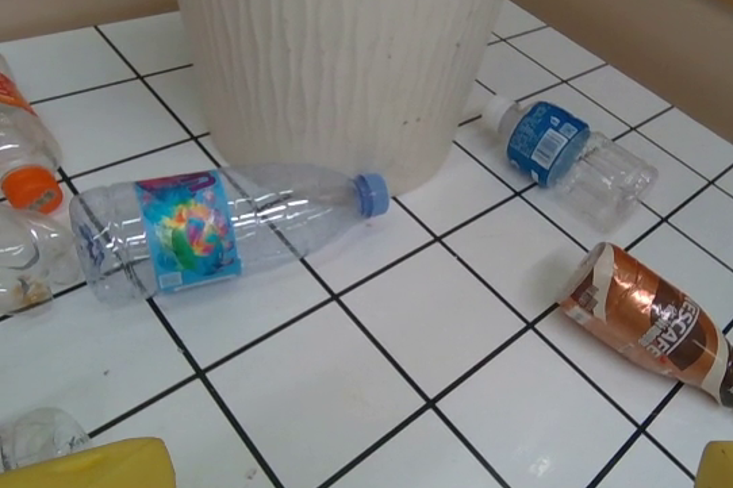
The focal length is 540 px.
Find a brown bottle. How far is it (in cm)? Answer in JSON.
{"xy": [668, 330], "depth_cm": 34.2}
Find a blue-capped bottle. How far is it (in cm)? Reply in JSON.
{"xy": [172, 229], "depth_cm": 30.3}
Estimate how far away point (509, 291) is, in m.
0.405
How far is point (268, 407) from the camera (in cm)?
31.5
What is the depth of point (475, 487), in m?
0.307
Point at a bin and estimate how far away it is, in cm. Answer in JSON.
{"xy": [342, 54], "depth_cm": 32.0}
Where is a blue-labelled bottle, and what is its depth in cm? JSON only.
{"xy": [559, 148], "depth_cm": 44.6}
